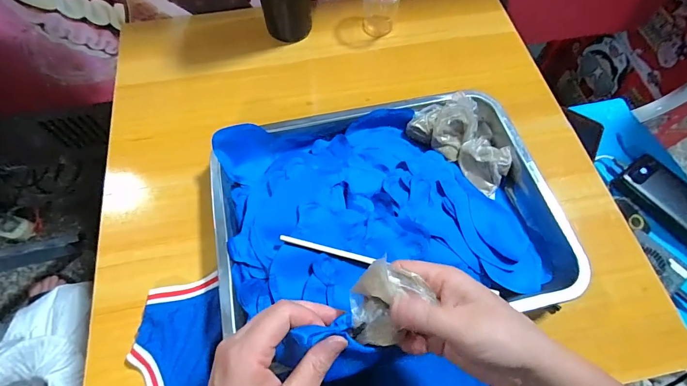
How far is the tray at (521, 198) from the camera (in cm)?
40.5
